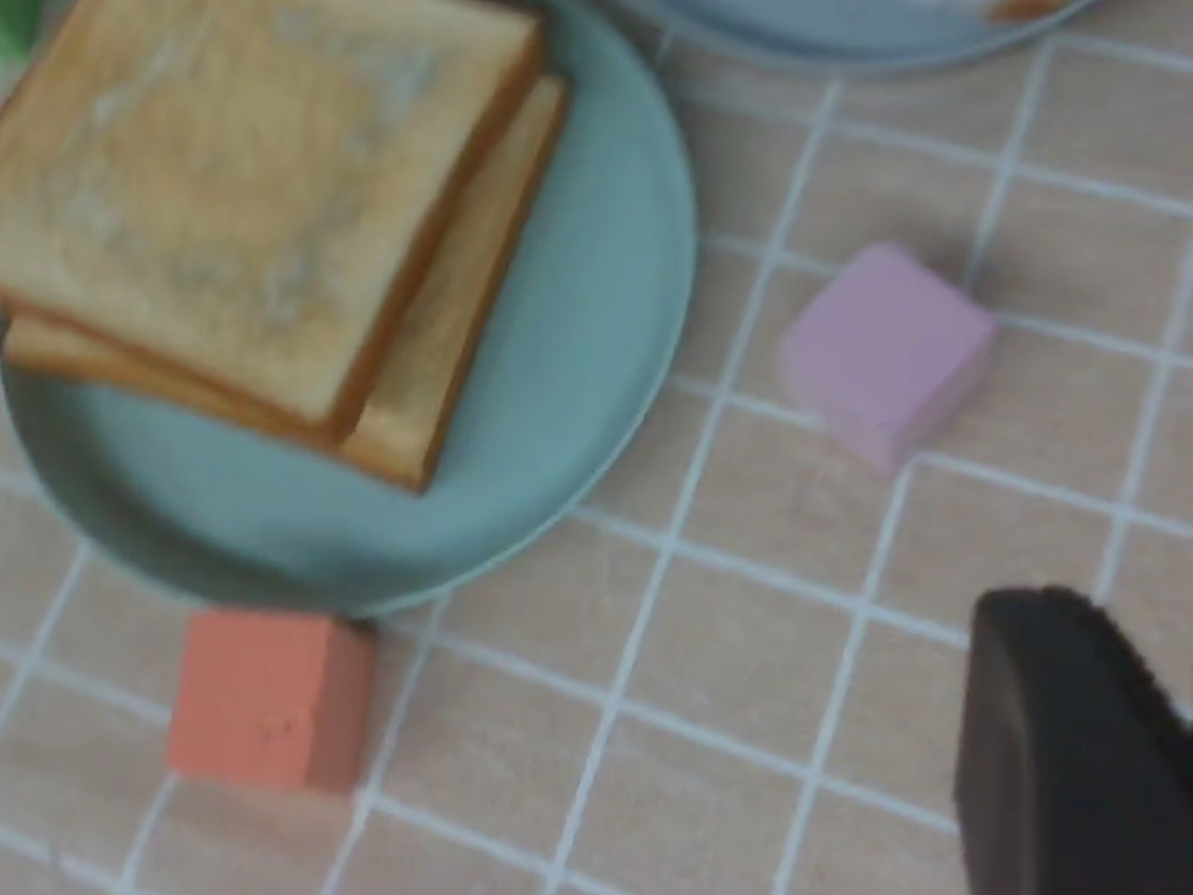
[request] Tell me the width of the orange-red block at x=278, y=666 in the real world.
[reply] 4.4 centimetres
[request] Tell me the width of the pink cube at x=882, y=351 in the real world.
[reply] 4.1 centimetres
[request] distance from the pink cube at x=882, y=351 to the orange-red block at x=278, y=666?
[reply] 15.3 centimetres
